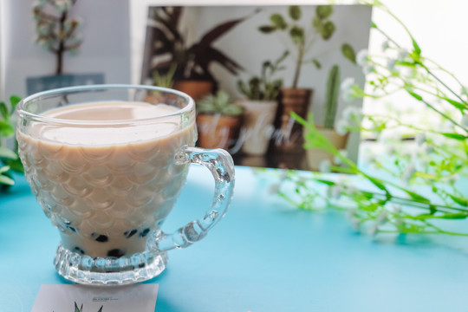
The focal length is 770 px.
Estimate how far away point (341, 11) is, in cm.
50.8
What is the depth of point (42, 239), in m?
0.43
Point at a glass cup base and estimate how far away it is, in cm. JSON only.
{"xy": [108, 268], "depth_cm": 39.1}
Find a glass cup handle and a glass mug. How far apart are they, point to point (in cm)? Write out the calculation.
Glass cup handle: at (217, 204), depth ~ 37.9 cm
Glass mug: at (115, 177), depth ~ 36.6 cm
Difference across the image ~ 5.0 cm
Depth difference = 37.9 - 36.6 = 1.3 cm
Total distance = sqrt(difference across the image**2 + depth difference**2) = sqrt(5.0**2 + 1.3**2) = 5.2 cm
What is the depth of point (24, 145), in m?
0.38
